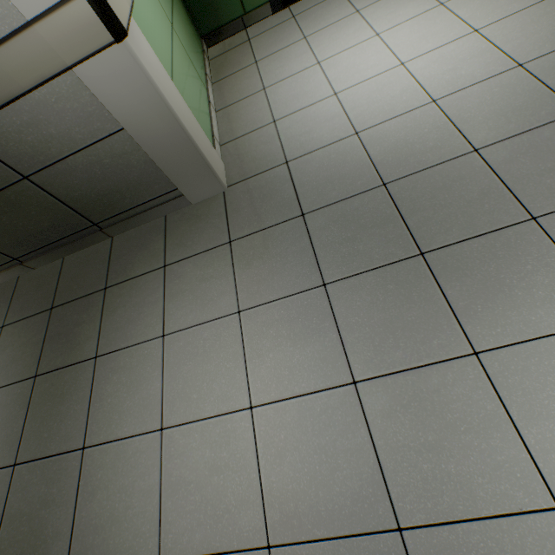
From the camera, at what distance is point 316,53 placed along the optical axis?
95.7 inches

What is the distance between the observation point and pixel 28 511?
1.46 metres

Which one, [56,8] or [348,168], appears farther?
[348,168]

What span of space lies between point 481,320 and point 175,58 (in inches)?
97.0

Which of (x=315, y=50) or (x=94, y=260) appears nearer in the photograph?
(x=94, y=260)

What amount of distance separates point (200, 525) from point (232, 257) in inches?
51.9

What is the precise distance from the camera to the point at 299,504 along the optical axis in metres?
1.10

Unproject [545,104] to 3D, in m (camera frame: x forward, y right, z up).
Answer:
(1.51, 1.46, 0.94)

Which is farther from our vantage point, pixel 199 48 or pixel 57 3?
pixel 199 48

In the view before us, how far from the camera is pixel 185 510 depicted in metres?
1.23

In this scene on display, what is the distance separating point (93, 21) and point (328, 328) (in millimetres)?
1663

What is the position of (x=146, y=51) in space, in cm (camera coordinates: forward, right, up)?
(141, -67, 114)

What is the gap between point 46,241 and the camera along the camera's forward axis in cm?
217

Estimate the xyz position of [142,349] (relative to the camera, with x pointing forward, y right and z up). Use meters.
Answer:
(1.67, -0.81, -0.44)

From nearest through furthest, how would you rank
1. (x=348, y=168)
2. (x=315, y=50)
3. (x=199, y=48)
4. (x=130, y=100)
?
(x=130, y=100) → (x=348, y=168) → (x=315, y=50) → (x=199, y=48)

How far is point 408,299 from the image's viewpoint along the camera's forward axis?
130 centimetres

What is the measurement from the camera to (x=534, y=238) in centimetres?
124

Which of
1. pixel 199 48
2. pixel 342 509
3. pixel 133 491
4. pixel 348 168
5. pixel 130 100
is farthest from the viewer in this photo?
pixel 199 48

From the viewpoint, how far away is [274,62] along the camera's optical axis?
2.59 metres

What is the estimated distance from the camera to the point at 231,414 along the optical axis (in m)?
1.34

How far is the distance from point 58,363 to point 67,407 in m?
0.33

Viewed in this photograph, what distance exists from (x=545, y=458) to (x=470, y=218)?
3.31 feet

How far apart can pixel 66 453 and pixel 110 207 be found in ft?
5.11
